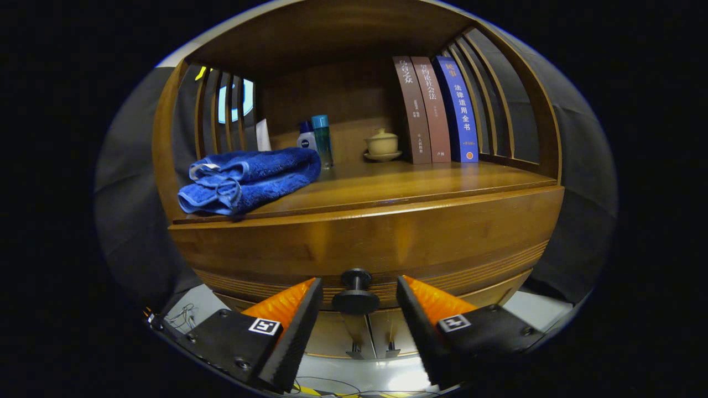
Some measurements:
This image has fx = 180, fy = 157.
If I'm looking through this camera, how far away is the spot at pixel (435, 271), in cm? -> 14.1 cm
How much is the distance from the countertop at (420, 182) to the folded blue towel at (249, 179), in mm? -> 179 mm
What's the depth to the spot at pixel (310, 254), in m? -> 0.138 m
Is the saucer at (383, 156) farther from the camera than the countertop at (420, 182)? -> yes
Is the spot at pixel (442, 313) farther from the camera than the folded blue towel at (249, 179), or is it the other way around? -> the folded blue towel at (249, 179)
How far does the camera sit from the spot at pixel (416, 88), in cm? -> 24.6 cm
